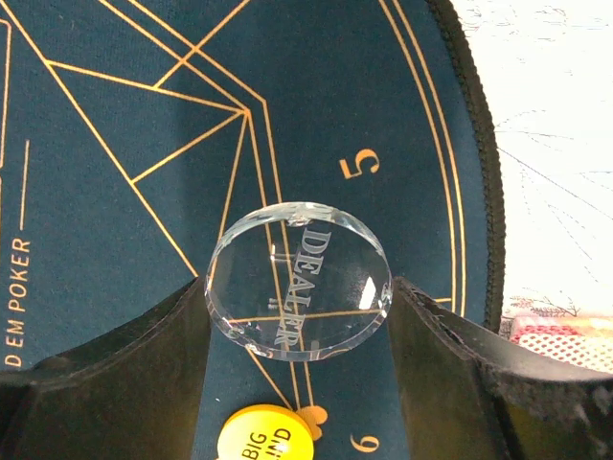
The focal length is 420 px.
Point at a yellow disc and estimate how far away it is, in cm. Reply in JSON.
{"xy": [265, 431], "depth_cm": 21.3}
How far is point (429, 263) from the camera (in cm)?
19.4
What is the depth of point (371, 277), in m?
0.134
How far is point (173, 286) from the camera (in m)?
0.195
